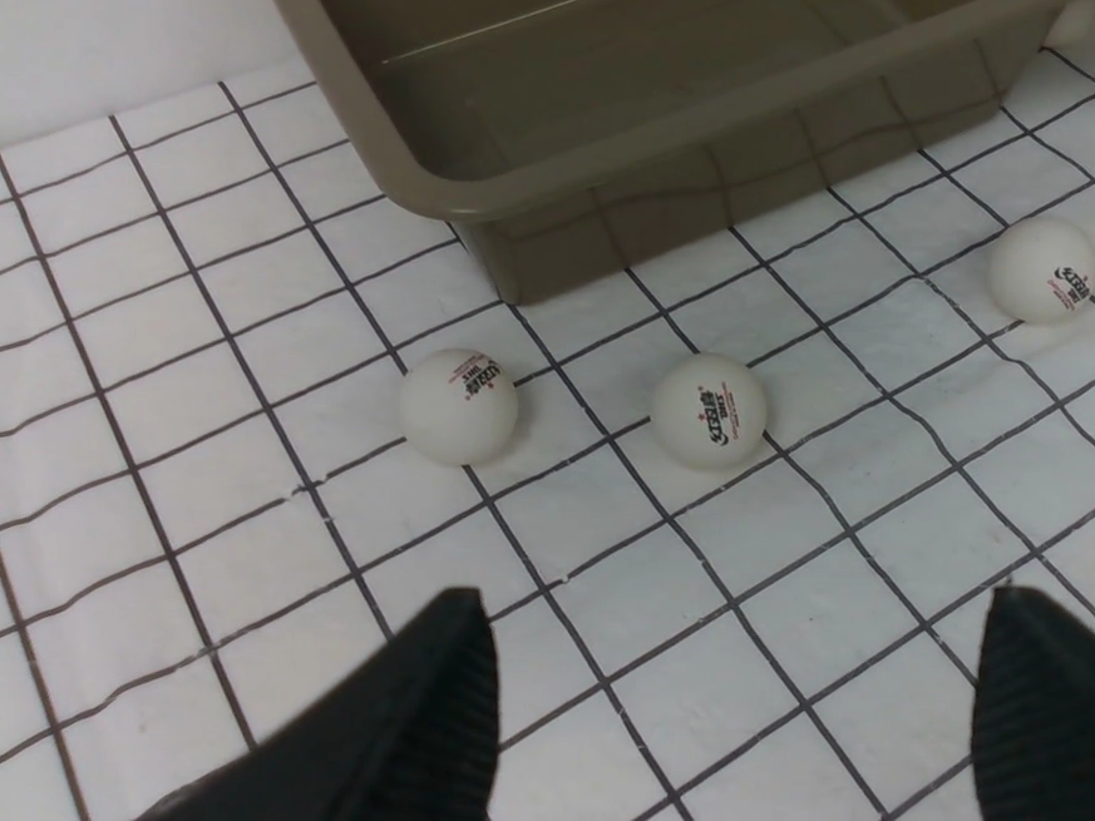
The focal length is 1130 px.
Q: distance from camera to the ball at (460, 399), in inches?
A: Approximately 14.7 inches.
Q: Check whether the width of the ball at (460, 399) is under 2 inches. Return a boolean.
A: True
